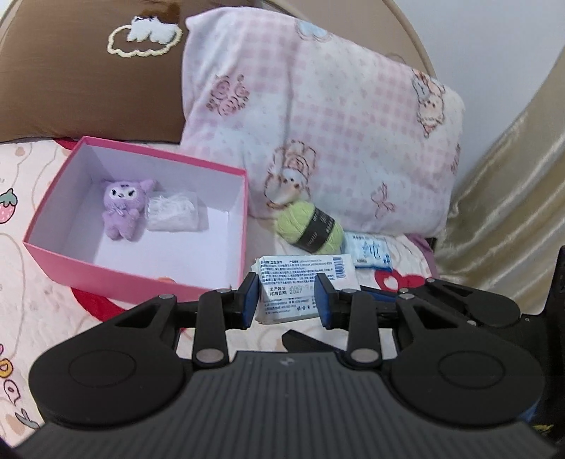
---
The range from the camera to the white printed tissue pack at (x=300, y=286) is 15.6 cm.
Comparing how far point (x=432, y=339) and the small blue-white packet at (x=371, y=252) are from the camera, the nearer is point (x=432, y=339).
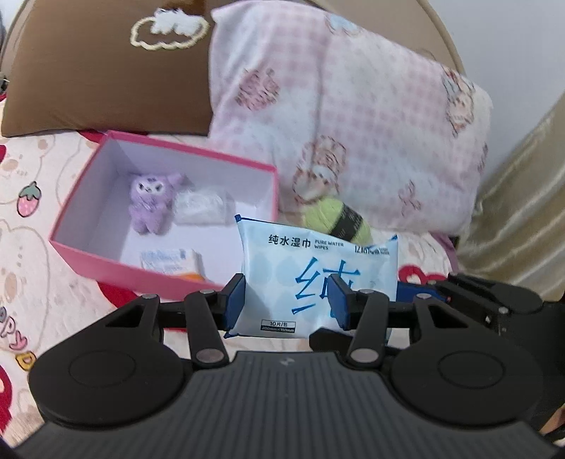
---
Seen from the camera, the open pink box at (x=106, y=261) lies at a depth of 24.4 cm.
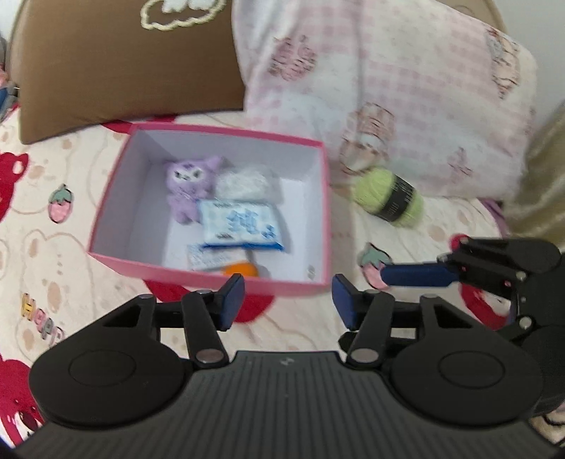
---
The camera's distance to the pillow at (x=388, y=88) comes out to 37.0 cm.
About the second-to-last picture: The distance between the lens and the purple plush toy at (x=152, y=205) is 38.0 cm.
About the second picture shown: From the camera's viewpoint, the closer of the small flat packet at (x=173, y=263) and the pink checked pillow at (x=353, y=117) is the small flat packet.
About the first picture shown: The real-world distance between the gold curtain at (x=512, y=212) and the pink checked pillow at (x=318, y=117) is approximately 75.0 cm.
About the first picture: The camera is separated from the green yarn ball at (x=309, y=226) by 44.7 cm.
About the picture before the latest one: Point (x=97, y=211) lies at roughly 35.2 cm from the camera.
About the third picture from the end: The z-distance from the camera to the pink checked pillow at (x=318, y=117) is 45.2 cm.
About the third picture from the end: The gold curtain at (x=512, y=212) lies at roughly 64.5 cm from the camera.
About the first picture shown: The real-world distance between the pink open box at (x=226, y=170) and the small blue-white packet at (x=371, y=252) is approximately 33.4 cm.
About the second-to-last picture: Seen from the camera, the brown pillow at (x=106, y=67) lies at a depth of 35.8 cm.
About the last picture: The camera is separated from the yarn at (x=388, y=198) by 39.9 cm.
